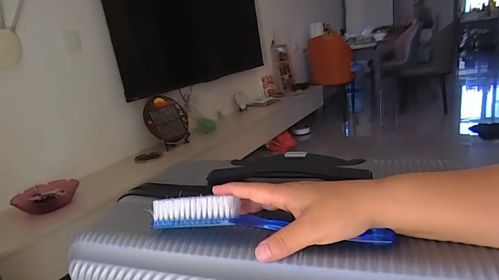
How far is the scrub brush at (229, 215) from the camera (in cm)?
33.1
